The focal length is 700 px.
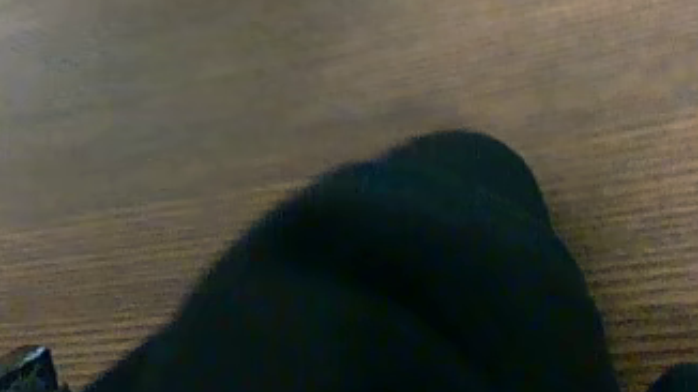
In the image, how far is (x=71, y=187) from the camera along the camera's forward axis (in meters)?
0.191

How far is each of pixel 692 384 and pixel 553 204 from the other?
0.039 metres

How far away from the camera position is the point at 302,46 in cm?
16.8

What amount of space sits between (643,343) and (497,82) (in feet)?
0.192

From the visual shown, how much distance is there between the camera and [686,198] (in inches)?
4.95

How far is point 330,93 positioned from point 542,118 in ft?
0.164

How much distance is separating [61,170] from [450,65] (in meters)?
0.112

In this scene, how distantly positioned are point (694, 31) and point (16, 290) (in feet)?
0.582

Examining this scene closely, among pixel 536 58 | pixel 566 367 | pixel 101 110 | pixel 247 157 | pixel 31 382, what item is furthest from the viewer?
pixel 101 110

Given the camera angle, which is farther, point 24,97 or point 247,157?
point 24,97

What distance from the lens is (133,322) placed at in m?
0.173

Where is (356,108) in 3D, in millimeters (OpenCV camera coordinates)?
(2, -20, 158)

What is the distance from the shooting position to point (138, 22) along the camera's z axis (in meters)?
0.193

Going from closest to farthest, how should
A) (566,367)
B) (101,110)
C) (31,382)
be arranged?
(31,382), (566,367), (101,110)

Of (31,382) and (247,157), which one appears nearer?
(31,382)

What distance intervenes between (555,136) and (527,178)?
0.034 feet

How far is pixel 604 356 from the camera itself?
0.126 m

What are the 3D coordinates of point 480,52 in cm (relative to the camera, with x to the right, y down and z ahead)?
(2.9, -3.1, 14.8)

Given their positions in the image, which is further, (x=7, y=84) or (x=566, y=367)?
(x=7, y=84)

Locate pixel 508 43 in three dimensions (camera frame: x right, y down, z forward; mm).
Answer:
(34, -33, 146)

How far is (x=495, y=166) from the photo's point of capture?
0.457ft

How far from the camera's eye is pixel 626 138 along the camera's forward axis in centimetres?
13.2

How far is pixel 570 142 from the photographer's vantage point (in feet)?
0.447
